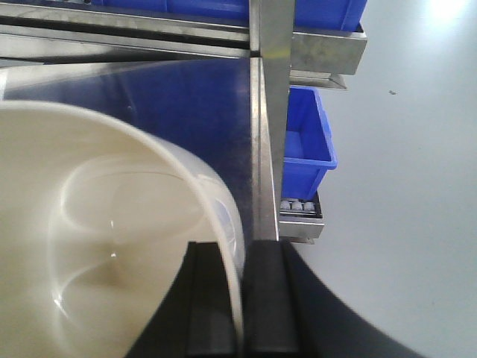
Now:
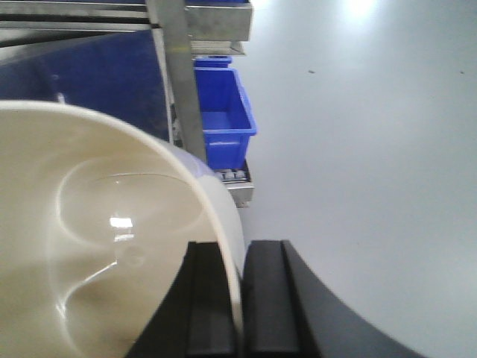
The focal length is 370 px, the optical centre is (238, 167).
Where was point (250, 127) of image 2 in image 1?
[330, 159]
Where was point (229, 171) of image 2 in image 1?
[296, 201]
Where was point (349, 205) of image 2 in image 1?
[429, 257]
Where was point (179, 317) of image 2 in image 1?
on the gripper
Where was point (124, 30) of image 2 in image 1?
[217, 54]
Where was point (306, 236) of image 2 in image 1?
[375, 286]
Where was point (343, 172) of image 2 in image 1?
[426, 216]
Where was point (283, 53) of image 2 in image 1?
[368, 69]
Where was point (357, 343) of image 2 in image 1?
on the gripper
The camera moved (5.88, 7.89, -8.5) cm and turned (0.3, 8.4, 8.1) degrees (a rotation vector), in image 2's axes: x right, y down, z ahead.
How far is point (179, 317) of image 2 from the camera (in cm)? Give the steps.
In image 1: it moves with the camera, so can't triangulate
Depth by eye ≈ 8.2 cm
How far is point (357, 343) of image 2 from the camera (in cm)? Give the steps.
In image 1: it moves with the camera, so can't triangulate
Depth by eye ≈ 6.7 cm
